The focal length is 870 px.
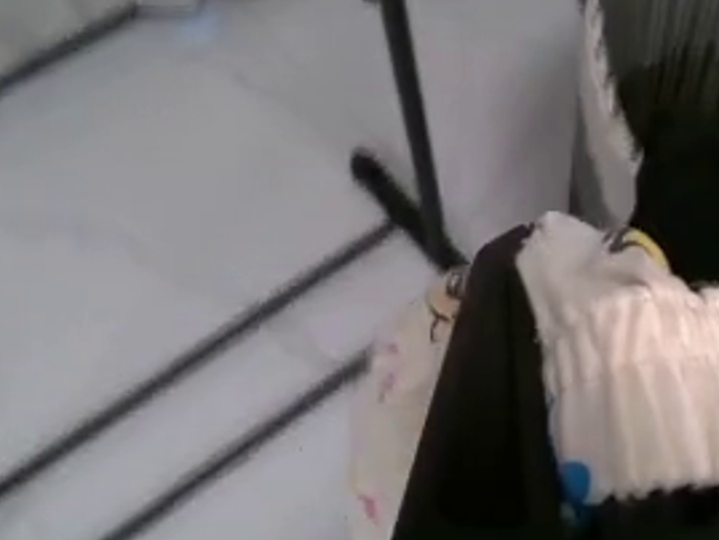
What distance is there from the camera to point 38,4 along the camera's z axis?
1409 millimetres

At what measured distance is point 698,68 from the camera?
1075mm

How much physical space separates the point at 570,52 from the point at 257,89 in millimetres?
487

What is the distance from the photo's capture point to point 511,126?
1.257 meters

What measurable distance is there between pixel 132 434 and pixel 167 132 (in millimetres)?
485

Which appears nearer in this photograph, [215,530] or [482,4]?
[215,530]

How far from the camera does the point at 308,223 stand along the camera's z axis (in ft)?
4.012

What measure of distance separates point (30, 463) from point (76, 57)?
2.274ft

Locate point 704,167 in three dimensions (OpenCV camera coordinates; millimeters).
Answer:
(246, -73, 595)

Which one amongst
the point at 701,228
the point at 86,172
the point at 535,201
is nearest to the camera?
the point at 701,228

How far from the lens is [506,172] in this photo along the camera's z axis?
1.214 meters

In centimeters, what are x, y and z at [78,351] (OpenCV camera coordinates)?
(-35.7, 10.7, 117.4)

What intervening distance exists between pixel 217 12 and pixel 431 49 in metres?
0.376

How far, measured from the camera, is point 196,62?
1.428 metres

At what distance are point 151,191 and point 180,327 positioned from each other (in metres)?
0.240

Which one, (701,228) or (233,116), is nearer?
(701,228)

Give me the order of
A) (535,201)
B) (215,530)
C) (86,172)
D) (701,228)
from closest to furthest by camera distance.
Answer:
1. (701,228)
2. (215,530)
3. (535,201)
4. (86,172)

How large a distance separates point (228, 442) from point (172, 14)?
2.542 feet

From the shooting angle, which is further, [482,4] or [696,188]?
[482,4]

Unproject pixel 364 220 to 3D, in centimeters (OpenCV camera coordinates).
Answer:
(1.2, -6.7, 120.9)

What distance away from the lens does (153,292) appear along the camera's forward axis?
120.3 cm

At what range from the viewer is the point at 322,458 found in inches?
40.60

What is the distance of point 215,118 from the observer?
1359mm
